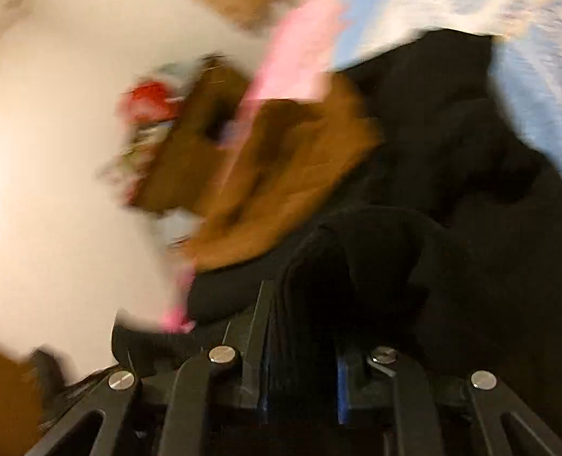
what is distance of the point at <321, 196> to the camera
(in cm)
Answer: About 24.1 cm.
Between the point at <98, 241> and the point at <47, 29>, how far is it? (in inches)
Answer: About 80.0 in.
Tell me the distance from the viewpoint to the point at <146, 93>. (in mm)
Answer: About 2101 mm.
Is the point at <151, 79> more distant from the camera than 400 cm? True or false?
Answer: False.
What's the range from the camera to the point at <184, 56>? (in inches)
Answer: About 88.4 in.
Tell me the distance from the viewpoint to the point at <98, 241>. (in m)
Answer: About 1.828 m.
